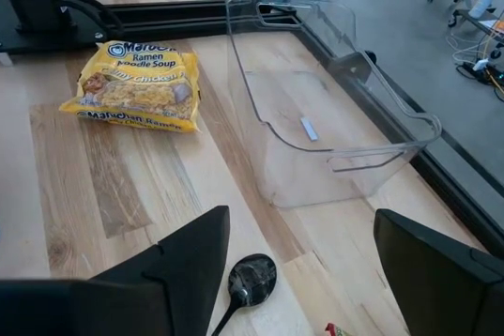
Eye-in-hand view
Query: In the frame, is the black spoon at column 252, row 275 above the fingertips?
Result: No.
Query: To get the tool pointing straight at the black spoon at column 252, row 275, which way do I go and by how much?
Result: Move 0.030 meters left and 0.124 meters down to align with the black spoon at column 252, row 275.
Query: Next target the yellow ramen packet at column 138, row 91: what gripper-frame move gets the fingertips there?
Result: 0.157 meters left, 0.019 meters up and 0.236 meters forward in the hand's frame.
